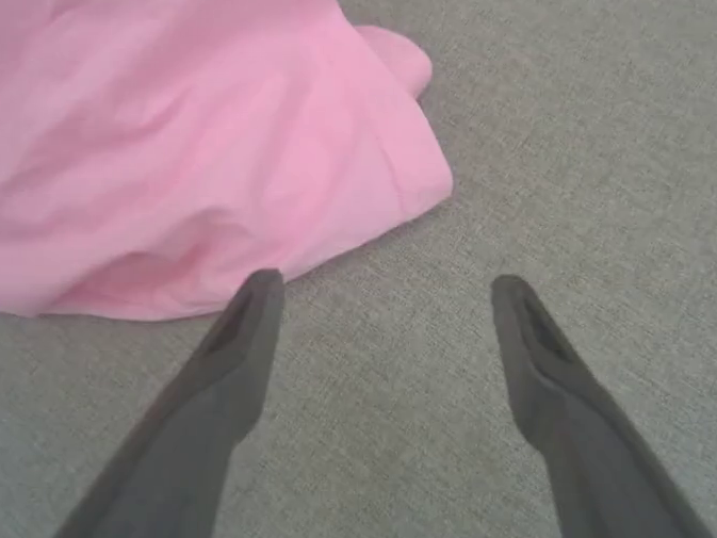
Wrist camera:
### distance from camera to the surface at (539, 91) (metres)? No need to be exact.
Estimated at 0.22 m.

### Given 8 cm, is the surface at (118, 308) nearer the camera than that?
No.

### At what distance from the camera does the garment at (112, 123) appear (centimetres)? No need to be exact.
17 cm, roughly.

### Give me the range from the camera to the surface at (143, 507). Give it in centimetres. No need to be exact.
6 cm, roughly.

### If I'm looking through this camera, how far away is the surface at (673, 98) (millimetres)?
I'd estimate 218 mm.

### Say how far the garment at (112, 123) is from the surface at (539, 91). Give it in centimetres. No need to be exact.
Best guess: 17 cm.

